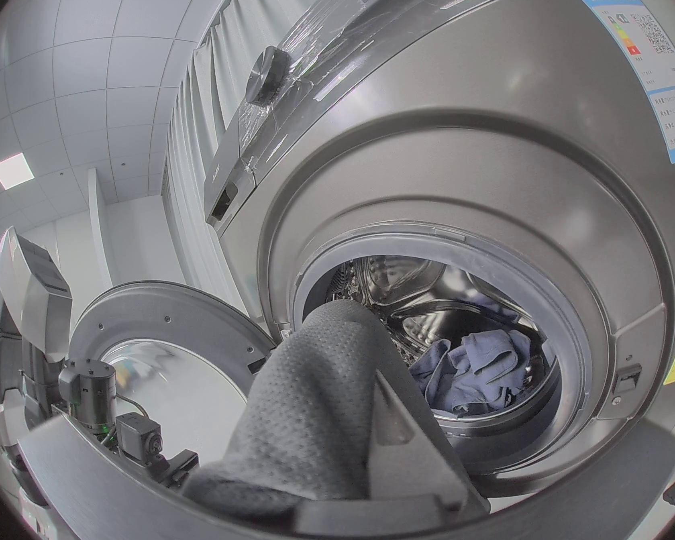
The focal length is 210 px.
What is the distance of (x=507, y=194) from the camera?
0.291ft

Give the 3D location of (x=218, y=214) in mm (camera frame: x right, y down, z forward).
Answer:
(-204, -93, 323)

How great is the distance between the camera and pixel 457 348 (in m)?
0.330

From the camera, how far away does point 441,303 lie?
1.423ft

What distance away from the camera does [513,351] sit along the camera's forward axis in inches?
10.26

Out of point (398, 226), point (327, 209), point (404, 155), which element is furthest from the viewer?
point (327, 209)

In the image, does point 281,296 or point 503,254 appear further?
point 281,296

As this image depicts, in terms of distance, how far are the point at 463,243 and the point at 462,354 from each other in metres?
0.311

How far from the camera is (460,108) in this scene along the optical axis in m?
0.080

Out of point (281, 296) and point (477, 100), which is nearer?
point (477, 100)

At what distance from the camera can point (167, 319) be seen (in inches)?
9.85

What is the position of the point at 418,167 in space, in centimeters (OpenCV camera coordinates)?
(5.1, -6.4, 11.6)

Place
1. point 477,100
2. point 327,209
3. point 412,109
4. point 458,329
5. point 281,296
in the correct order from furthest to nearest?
point 458,329 > point 281,296 > point 327,209 > point 412,109 > point 477,100

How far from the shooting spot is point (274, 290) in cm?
29.5

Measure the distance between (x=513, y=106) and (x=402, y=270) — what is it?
1.405 ft

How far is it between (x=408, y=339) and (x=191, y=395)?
0.503 metres

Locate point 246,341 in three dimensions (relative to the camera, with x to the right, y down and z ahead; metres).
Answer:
(-0.132, 0.104, 0.285)

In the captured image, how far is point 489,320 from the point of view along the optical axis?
1.228 ft

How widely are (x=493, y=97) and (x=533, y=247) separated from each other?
85 mm

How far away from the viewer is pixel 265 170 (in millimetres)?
197

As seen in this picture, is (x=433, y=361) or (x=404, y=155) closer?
(x=404, y=155)

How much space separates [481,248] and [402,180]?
0.067 meters

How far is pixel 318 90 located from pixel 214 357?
1.125 feet
